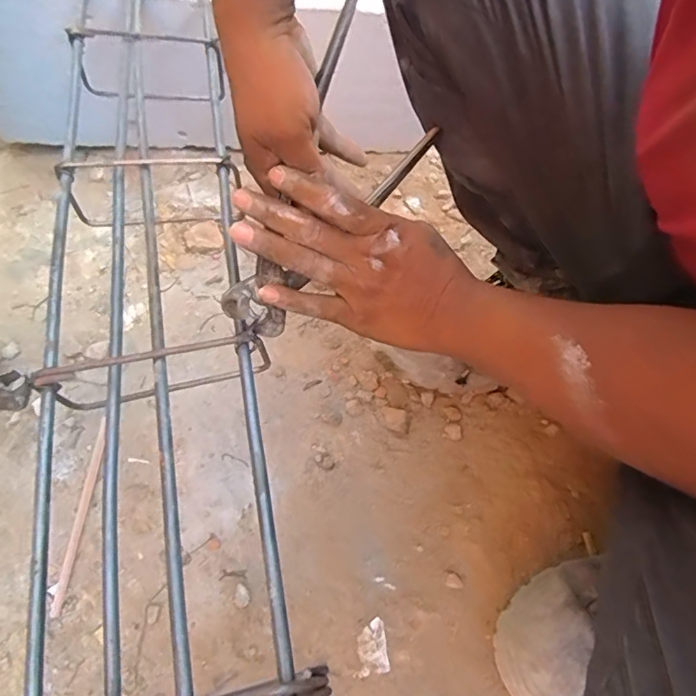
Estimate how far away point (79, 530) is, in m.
0.47
